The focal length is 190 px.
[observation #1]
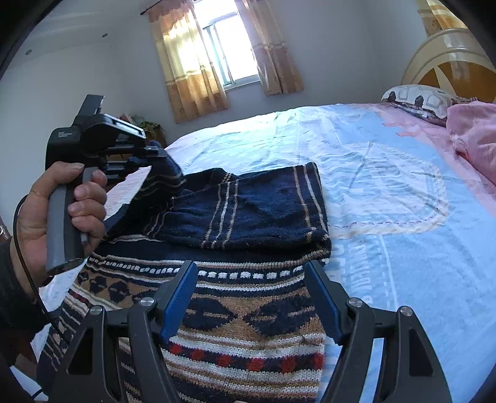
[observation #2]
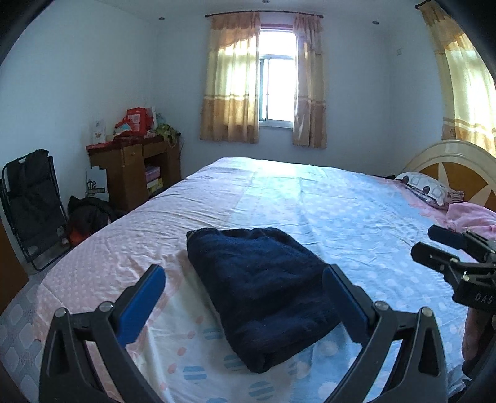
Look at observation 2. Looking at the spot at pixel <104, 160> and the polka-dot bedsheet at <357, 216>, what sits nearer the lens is the polka-dot bedsheet at <357, 216>.
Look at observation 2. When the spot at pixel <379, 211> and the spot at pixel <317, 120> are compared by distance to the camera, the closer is the spot at pixel <379, 211>.
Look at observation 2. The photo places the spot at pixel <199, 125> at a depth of 2.24 metres.
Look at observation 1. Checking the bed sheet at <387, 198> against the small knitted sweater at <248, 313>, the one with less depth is the small knitted sweater.
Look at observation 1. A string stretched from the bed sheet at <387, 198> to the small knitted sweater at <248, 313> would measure 0.24 metres.
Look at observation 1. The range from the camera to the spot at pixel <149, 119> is 2.16 metres.
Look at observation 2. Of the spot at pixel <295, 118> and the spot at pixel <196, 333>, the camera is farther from the spot at pixel <295, 118>.
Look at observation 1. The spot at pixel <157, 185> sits 0.30 metres from the camera.
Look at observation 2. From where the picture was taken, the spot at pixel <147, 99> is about 2.09 metres away.
